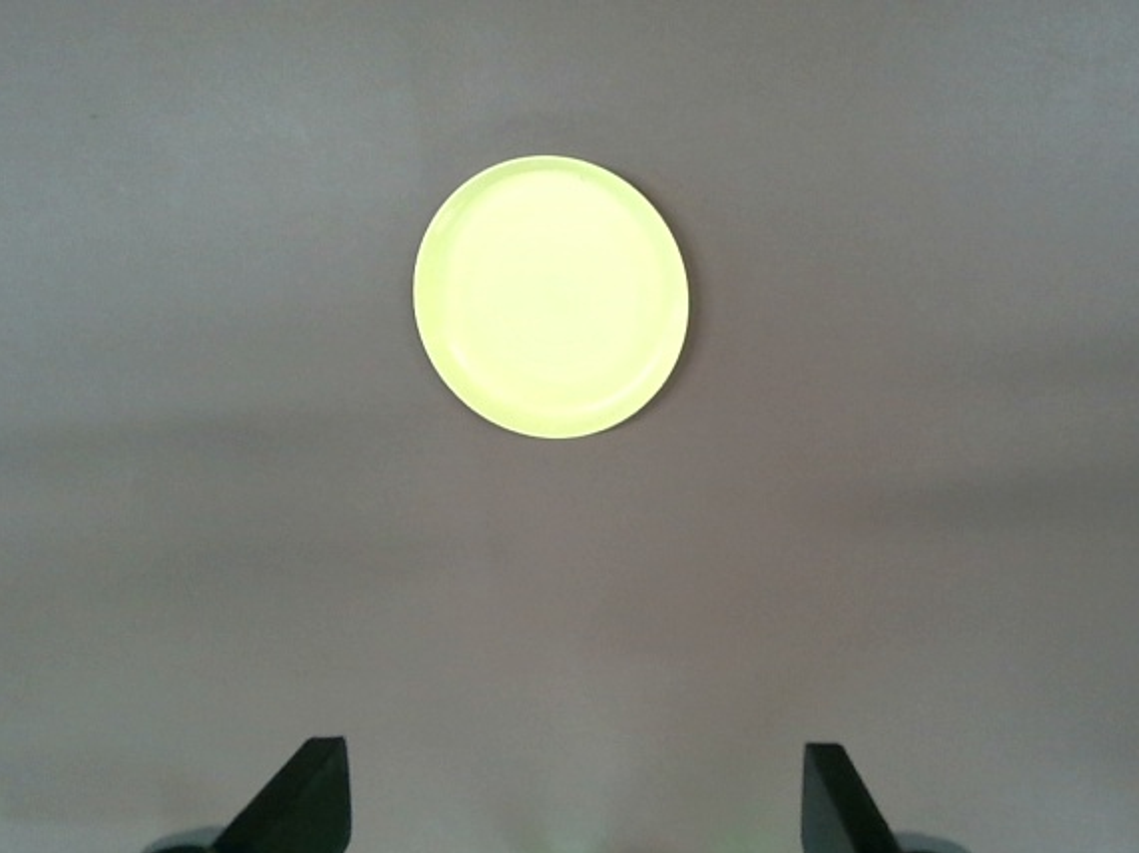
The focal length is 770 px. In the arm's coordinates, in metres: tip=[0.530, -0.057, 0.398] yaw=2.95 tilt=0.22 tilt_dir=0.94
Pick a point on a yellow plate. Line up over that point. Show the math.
Yellow plate: at (547, 278)
Going straight down, the gripper lands at: (668, 389)
Gap right in the image ≈ -0.082 m
Gap up in the image ≈ 0.077 m
Image right, in the arm's axes = (cos(yaw), sin(yaw)) = (cos(2.95), sin(2.95)) = (-0.982, 0.190)
Image up, in the arm's axes = (-sin(yaw), cos(yaw)) = (-0.190, -0.982)
Move = gap right × image right + gap up × image up = -0.082 × (-0.982, 0.190) + 0.077 × (-0.190, -0.982) = (0.066, -0.091) m
Target = tip + move = (0.530, -0.057) + (0.066, -0.091) = (0.596, -0.148) m
Length of the move = √(0.066² + (-0.091)²) = 0.112 m
Lined up already (within 0.02 m)? 0.112 ≥ 0.02, so no
